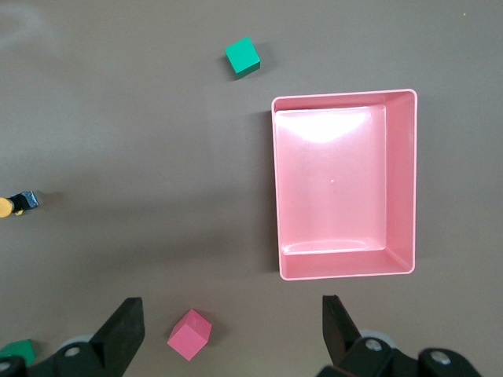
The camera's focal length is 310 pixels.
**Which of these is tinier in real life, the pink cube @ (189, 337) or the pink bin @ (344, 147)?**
pink cube

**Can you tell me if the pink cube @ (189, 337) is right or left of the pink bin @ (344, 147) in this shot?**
left

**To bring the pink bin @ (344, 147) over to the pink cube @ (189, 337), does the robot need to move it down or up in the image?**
down

